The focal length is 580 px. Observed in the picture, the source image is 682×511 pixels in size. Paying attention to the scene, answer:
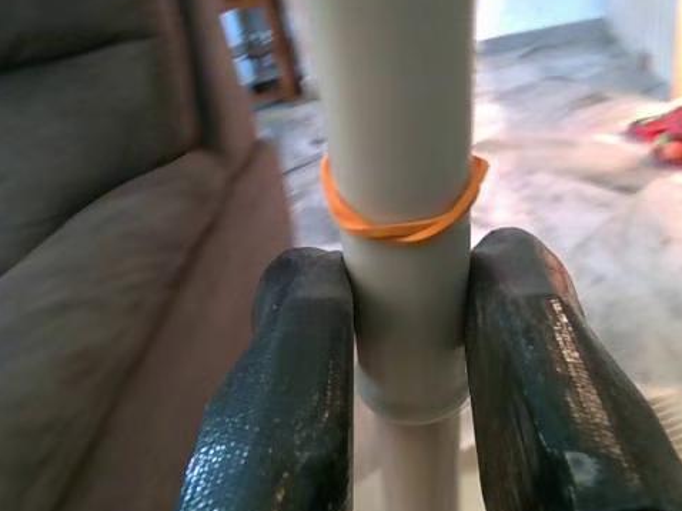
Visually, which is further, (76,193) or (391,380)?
(76,193)

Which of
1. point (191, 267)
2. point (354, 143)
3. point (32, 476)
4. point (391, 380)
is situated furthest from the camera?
point (191, 267)

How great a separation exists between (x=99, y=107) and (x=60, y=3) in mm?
152

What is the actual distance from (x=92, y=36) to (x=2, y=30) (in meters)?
0.126

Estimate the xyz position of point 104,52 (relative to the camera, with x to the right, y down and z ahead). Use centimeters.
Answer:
(-34.2, -29.6, 84.8)

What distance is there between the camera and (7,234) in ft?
2.951

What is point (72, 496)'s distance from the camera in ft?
1.641

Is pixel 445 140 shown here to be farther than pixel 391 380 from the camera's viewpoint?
No

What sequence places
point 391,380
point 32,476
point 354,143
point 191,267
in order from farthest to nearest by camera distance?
point 191,267
point 32,476
point 391,380
point 354,143

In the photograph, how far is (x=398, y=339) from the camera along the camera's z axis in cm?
9.3

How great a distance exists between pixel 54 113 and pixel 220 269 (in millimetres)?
330

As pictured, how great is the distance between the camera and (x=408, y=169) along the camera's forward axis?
72 mm

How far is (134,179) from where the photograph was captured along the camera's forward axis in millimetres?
876

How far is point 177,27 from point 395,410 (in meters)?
0.926

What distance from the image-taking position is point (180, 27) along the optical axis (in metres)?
0.920

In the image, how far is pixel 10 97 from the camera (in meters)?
0.869

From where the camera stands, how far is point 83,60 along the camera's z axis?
2.786 feet

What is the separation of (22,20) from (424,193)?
0.948 m

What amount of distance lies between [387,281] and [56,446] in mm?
493

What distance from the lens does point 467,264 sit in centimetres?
9.0

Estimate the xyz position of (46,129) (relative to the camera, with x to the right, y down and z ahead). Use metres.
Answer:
(-0.429, -0.185, 0.860)

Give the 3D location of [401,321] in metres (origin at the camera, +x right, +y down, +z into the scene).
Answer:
(0.009, 0.010, 0.090)

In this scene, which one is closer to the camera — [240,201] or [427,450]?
[427,450]
